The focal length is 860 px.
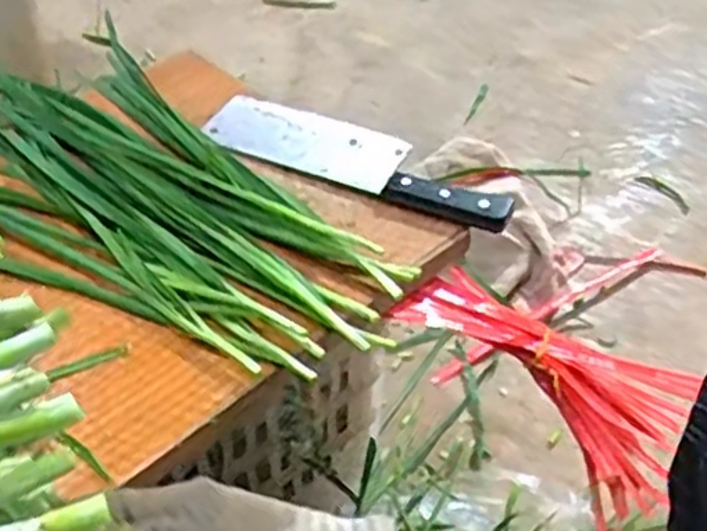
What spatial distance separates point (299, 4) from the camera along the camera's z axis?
152.8 centimetres

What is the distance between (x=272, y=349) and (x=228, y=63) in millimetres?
971

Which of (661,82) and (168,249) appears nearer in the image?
(168,249)

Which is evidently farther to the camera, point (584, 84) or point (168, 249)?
point (584, 84)

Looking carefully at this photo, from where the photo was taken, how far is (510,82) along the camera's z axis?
4.444 ft

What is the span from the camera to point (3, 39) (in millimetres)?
1161

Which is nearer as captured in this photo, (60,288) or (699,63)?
(60,288)

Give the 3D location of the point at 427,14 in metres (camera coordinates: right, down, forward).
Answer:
(0.127, -0.434, 1.480)

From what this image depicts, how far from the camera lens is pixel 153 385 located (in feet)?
1.785

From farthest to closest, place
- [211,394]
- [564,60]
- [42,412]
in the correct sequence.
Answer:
1. [564,60]
2. [211,394]
3. [42,412]

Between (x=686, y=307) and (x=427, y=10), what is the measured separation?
74.5 centimetres

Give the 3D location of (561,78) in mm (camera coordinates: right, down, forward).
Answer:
(330, -296, 1354)

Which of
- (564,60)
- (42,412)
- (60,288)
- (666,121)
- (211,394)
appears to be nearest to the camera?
(42,412)

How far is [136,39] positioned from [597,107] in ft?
2.563

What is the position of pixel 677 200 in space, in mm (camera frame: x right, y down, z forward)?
(429, -86, 1132)

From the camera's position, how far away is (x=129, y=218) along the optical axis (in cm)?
63.2

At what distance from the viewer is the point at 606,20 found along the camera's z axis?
4.830 ft

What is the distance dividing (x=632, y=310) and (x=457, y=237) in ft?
1.477

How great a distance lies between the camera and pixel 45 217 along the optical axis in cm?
64.2

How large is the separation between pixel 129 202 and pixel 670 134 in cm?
86.6

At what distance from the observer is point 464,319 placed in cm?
61.2

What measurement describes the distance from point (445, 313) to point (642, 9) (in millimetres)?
1119

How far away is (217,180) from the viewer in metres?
0.660
